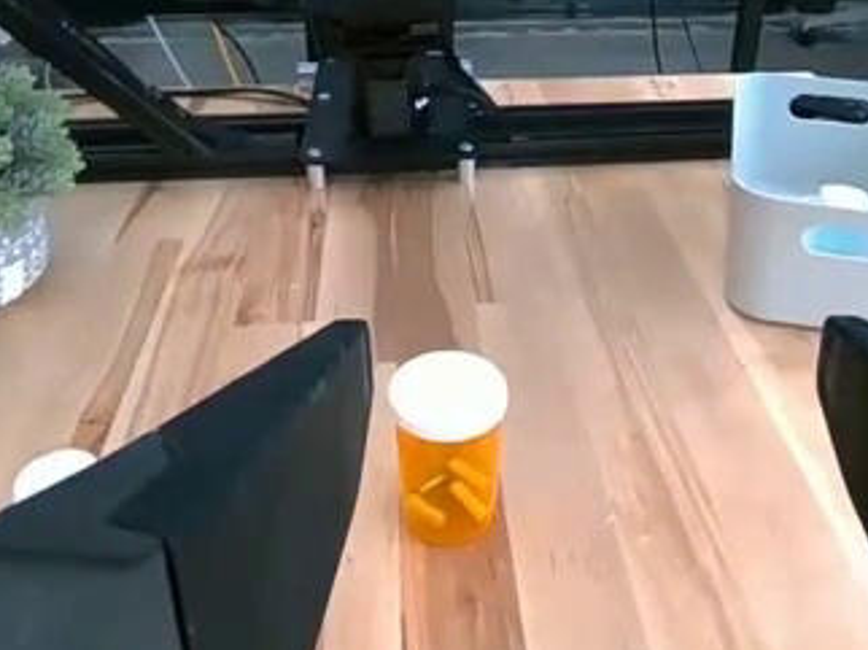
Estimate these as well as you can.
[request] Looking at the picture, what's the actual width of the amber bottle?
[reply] 1.5 inches.
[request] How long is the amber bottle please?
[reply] 3.0 inches.
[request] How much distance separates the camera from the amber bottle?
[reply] 12.6 inches.
